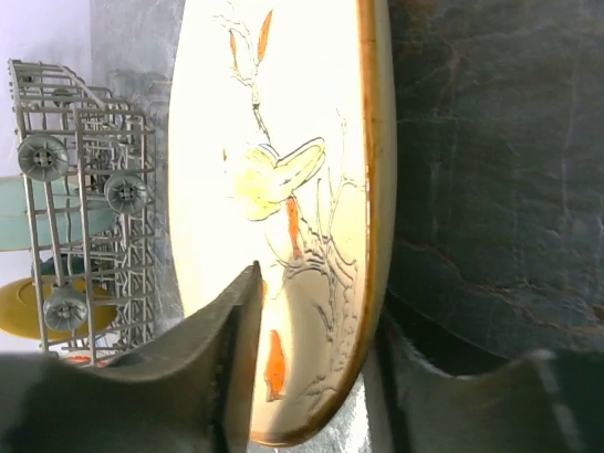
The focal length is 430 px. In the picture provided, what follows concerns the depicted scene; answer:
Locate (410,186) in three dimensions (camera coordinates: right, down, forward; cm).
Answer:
(3.3, -1.2, 13.1)

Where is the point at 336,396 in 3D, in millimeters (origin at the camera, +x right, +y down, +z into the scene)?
(9, 43, 109)

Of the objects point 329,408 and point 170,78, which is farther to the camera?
point 170,78

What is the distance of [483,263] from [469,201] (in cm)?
1.7

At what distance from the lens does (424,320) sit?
94 mm

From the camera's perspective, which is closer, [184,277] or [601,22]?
[601,22]

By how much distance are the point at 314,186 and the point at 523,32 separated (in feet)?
0.216

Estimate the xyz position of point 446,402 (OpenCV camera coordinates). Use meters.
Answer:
(0.016, 0.020, 0.049)

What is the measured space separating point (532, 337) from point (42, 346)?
1.225 feet

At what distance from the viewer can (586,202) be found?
89 mm

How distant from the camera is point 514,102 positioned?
0.100 m

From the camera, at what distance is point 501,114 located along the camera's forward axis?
0.103 m

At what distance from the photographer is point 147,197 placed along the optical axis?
0.335 meters

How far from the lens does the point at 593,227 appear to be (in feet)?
0.290

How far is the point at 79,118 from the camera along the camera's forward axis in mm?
311

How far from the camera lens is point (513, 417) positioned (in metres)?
0.040

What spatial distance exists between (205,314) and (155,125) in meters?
0.301

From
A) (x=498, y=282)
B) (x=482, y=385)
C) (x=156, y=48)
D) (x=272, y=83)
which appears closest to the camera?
(x=482, y=385)

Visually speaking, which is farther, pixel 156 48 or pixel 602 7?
pixel 156 48

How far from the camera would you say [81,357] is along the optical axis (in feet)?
1.507

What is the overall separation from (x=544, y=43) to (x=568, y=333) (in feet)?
0.213

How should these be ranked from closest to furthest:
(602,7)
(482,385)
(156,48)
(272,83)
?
1. (482,385)
2. (602,7)
3. (272,83)
4. (156,48)
